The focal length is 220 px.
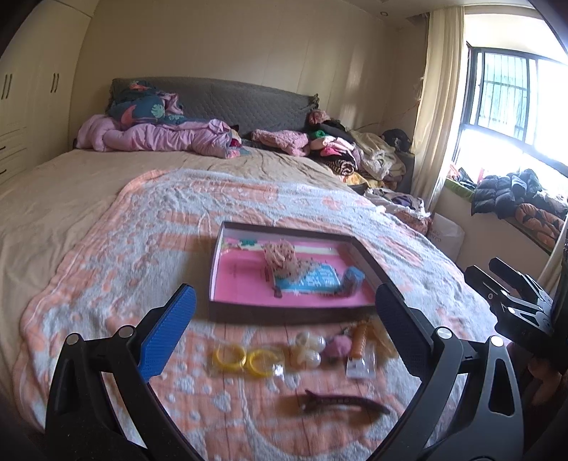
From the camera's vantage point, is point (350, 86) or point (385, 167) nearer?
point (385, 167)

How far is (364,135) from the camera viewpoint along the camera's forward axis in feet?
6.212

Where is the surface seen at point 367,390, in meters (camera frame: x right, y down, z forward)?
(0.102, 0.197, 0.204)

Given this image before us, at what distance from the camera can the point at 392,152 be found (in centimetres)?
180.1

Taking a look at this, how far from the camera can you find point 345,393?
198mm

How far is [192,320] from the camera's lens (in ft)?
0.803

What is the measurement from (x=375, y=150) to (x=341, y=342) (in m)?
1.816

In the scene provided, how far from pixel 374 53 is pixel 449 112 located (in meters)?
1.379

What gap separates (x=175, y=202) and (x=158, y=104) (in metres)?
1.069

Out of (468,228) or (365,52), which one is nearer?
(468,228)

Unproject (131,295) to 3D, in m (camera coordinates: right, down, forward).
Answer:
(-0.215, 0.094, 0.247)

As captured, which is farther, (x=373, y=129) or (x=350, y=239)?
(x=373, y=129)

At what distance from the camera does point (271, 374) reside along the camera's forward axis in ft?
0.661

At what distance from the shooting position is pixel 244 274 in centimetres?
35.2

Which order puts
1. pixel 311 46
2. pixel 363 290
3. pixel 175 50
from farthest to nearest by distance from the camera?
pixel 311 46, pixel 175 50, pixel 363 290

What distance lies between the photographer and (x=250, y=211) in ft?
1.920

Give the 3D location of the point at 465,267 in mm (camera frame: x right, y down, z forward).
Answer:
(1425, 300, 1285)

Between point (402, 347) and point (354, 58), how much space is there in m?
2.870

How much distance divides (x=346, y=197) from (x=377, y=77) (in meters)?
2.283

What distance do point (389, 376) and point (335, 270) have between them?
23.5 cm

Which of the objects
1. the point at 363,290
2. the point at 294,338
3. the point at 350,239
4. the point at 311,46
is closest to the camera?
the point at 294,338

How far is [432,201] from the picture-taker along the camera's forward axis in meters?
1.575

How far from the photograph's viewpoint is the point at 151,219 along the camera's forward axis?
44.0cm
